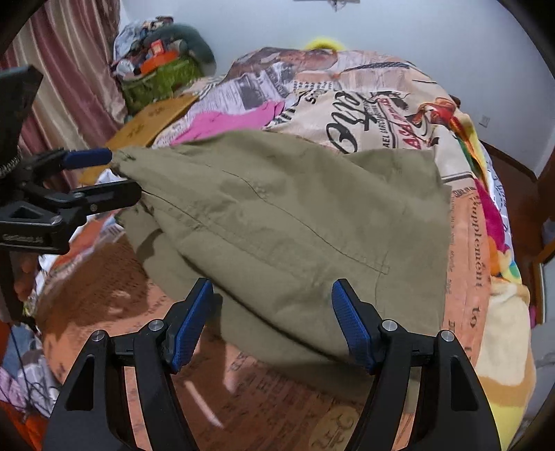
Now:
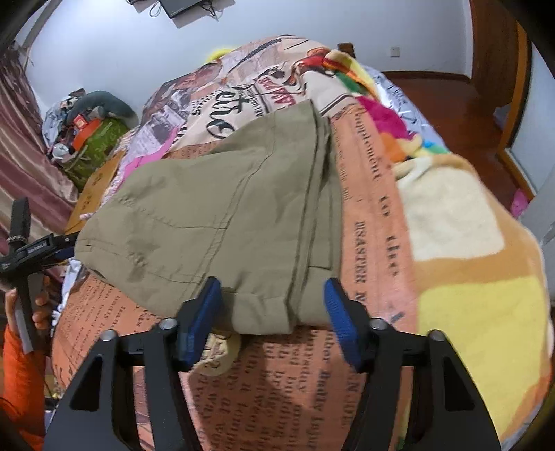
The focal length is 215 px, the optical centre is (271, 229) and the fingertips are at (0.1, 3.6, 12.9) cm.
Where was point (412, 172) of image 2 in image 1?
[502, 295]
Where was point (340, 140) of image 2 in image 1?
[455, 222]
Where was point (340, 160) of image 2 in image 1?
[451, 245]
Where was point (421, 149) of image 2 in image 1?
[508, 269]
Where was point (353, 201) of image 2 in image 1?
[452, 297]
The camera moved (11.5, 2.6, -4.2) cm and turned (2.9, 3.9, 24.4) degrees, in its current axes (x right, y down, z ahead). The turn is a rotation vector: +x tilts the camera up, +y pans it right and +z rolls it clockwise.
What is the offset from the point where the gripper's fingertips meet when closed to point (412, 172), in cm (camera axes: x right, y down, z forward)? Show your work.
Same point in image 1: (502, 295)
Lens distortion: too large to triangulate
Estimated depth ≈ 17.9 cm
Right of the camera ≈ 14.5 cm
Down from the camera ≈ -5.9 cm
Offset = (right, down, depth) - fingertips = (14.5, -5.9, 17.9) - (0.1, 3.6, 12.9) = (14.4, -9.5, 5.0) cm
Between the fingers? no
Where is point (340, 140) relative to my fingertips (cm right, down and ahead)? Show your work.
Same point in image 1: (455, 222)
Lens distortion: too large to triangulate
Estimated depth ≈ 27.1 cm
Right of the camera ≈ 9.8 cm
Down from the camera ≈ -12.5 cm
Offset = (right, down, depth) - fingertips = (9.8, -12.5, 27.1) - (0.1, 3.6, 12.9) = (9.7, -16.1, 14.2) cm
Between the fingers? no
